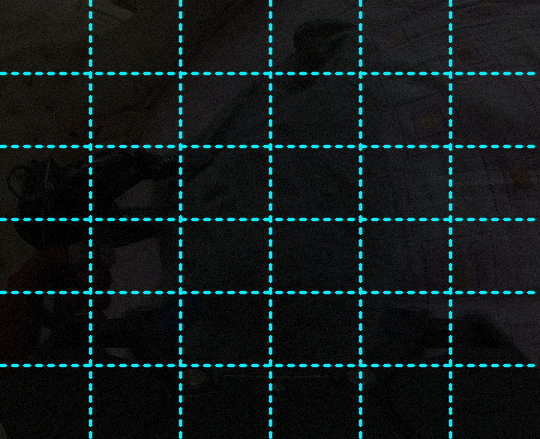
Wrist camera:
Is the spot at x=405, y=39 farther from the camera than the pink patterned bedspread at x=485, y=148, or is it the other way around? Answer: The spot at x=405, y=39.
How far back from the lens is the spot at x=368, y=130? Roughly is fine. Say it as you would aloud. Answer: Fourteen centimetres.
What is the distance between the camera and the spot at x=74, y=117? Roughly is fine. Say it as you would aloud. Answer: Seventy-four centimetres.
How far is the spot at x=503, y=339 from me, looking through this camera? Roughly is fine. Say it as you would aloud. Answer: Six centimetres.
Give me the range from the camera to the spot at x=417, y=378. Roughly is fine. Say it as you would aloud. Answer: Five centimetres.
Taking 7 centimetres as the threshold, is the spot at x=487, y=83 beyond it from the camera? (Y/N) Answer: Y.
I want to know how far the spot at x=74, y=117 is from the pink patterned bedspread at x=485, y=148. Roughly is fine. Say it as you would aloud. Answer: One hundred three centimetres.
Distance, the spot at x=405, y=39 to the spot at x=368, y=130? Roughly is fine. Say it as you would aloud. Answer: Ten centimetres.
